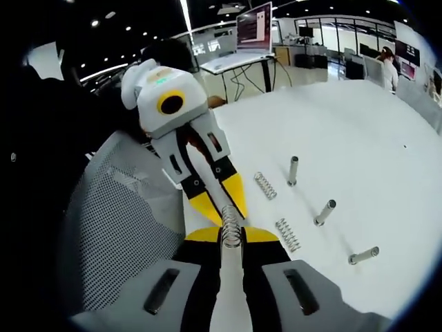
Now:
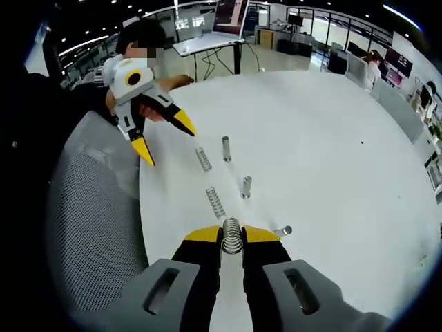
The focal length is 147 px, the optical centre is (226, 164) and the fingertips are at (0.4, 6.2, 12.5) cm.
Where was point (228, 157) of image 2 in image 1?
[293, 181]
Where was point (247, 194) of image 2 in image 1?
[321, 221]
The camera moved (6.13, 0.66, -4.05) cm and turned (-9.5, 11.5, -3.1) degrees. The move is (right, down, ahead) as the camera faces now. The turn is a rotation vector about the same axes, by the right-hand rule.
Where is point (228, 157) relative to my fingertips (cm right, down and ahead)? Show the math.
Same point in image 1: (293, 181)
Lens distortion: too large to triangulate
Depth: about 28.0 cm
Right of the camera = (x - centre x) * depth / focal length = (228 - 226) * 28.0 / 147 = 0.4 cm
Down from the camera = (y - centre y) * depth / focal length = (157 - 164) * 28.0 / 147 = -1.3 cm
From the fingertips = (right, down, depth) - fingertips = (0.4, -1.3, 28.0) - (0.4, 6.2, 12.5) = (0.0, -7.5, 15.5) cm
Between the fingers? no
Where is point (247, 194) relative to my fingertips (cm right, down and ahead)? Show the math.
Same point in image 1: (321, 221)
Lens distortion: too large to triangulate
Depth: about 23.3 cm
Right of the camera: about 3.5 cm
Down from the camera: about 4.9 cm
From the fingertips = (right, down, depth) - fingertips = (3.5, 4.9, 23.3) - (0.4, 6.2, 12.5) = (3.1, -1.3, 10.8) cm
Between the fingers? no
